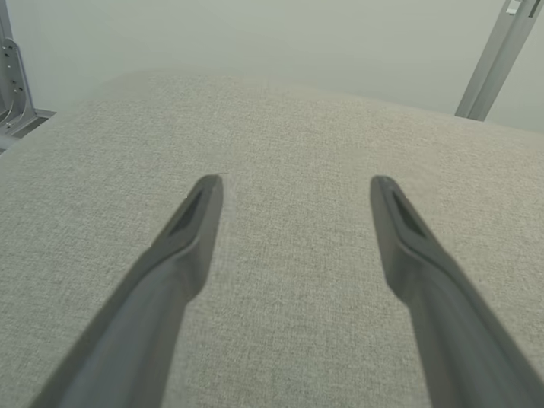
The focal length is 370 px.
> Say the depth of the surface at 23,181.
about 0.283m
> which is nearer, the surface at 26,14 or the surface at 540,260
the surface at 540,260
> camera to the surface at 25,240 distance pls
about 0.238m
